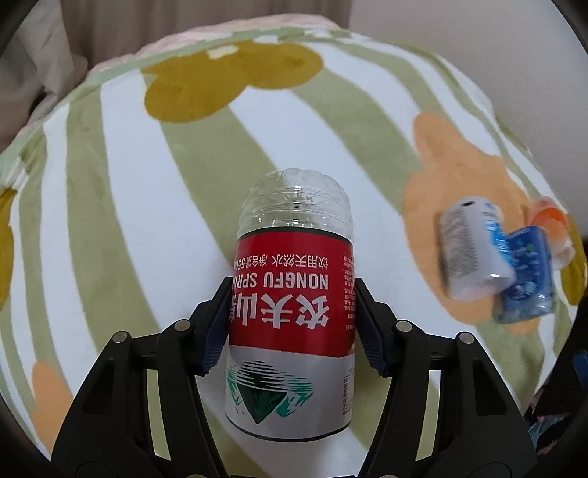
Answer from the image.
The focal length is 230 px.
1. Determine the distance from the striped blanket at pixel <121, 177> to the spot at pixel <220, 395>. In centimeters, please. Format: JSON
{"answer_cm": 17.5}
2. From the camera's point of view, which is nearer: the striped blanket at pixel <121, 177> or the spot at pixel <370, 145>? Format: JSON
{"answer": "striped blanket at pixel <121, 177>"}
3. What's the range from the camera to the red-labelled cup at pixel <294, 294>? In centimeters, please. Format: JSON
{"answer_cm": 8.6}
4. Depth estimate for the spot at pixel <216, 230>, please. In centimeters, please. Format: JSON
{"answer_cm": 13.9}
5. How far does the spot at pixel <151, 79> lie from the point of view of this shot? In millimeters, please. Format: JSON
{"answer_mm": 185}
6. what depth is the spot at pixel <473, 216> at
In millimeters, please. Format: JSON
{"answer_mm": 131}
